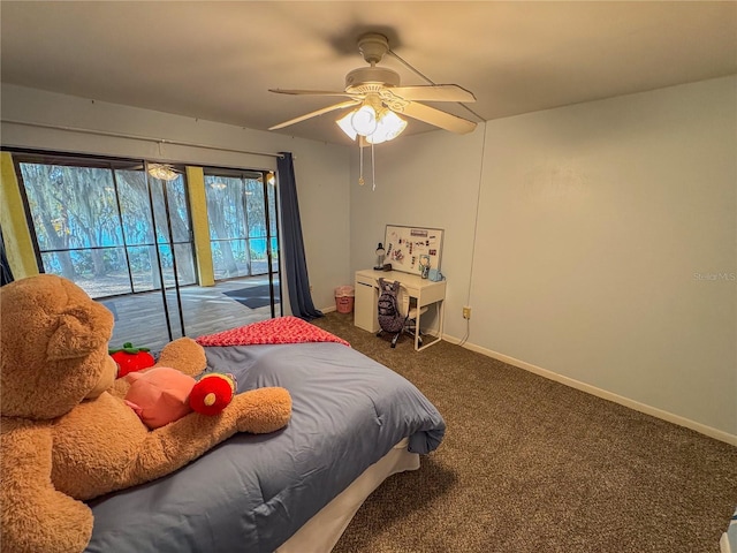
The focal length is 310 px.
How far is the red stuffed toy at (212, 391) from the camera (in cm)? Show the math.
Endpoints: (189, 395), (234, 394)
True span ~ 16.0 cm
Span in the image = sqrt((234 - 189)**2 + (395 - 394)**2) = 45 px
Distance from the camera = focal length * true span / span in the image = 310 * 16.0 / 45 = 110.2 cm
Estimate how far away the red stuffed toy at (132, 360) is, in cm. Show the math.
Endpoints: (115, 362), (150, 350)
True span ~ 18.1 cm
Span in the image = sqrt((150 - 115)**2 + (362 - 350)**2) = 37 px
Distance from the camera = focal length * true span / span in the image = 310 * 18.1 / 37 = 151.6 cm
